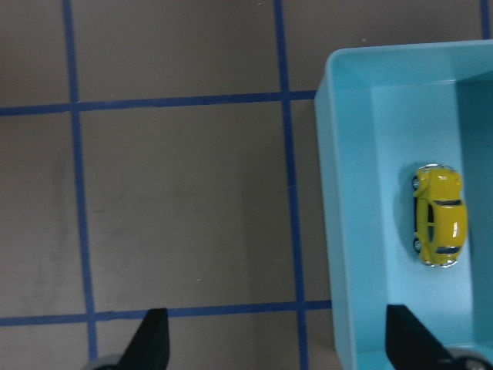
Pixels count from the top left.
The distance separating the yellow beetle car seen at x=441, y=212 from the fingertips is two hundred seventy-eight millimetres.
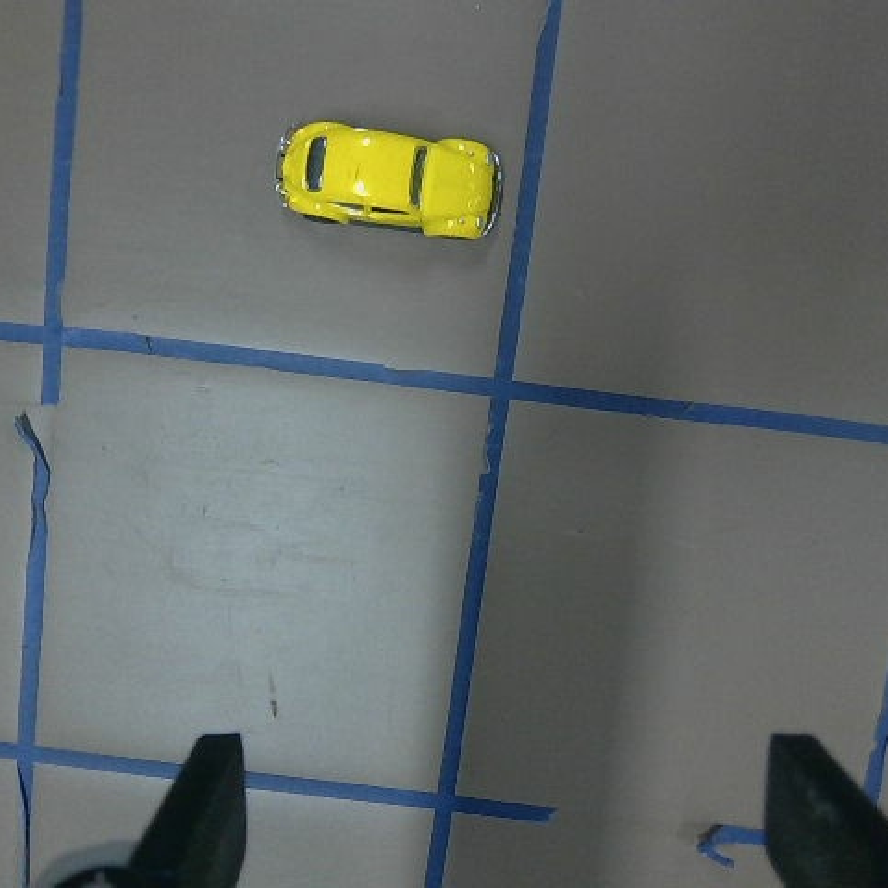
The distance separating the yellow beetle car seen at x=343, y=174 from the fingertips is three hundred twenty-four millimetres.
